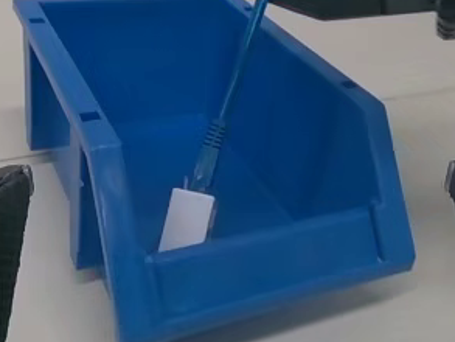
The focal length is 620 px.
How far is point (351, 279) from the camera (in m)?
0.232
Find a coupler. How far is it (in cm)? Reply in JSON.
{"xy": [190, 216], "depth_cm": 26.6}
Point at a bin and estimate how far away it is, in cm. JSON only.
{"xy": [319, 118], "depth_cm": 27.0}
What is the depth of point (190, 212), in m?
0.266
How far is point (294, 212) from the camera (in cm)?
29.5
